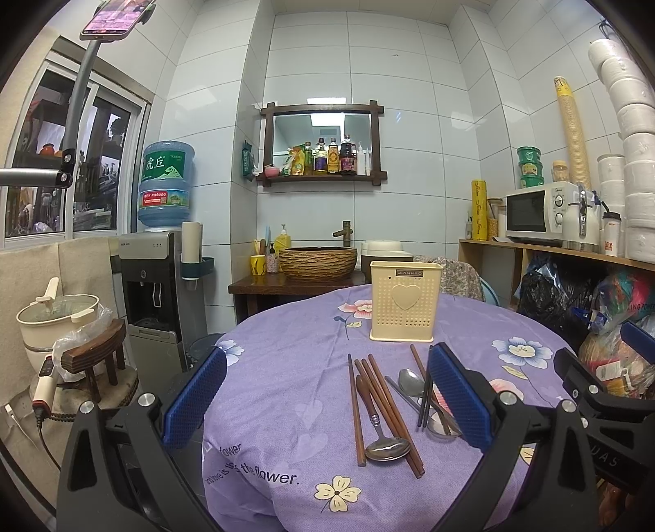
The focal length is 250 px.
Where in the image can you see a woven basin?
[317,262]

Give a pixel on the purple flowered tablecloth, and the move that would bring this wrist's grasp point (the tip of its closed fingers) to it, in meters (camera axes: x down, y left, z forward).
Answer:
(295, 393), offset (0.128, 0.045, 0.186)

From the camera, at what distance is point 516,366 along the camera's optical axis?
32.5 cm

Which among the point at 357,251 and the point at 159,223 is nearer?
the point at 159,223

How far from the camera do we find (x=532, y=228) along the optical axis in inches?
33.20

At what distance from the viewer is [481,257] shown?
4.729 feet

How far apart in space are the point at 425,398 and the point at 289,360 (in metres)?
0.230

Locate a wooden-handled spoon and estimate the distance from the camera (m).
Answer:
(383, 444), 0.210 m

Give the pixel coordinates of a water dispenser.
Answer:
(158, 282)

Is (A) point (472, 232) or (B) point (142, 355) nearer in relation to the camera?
(B) point (142, 355)

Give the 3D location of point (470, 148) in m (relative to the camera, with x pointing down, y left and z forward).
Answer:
(-0.859, -0.970, 1.350)

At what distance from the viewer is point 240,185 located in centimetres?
116.7

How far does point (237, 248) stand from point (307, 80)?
4.027 feet

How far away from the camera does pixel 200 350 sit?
0.923m

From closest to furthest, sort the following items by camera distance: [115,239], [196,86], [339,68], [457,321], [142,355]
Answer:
[457,321], [115,239], [142,355], [196,86], [339,68]

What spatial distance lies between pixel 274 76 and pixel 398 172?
3.613 ft

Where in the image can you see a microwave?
(540, 213)

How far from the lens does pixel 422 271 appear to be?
1.457 feet

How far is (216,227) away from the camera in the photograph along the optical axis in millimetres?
1081

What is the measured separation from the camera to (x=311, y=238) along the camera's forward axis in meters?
1.478

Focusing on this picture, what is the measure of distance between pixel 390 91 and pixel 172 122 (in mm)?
1363

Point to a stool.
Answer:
[95, 355]

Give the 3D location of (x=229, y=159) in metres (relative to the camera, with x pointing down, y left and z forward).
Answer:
(-0.542, 0.462, 1.030)
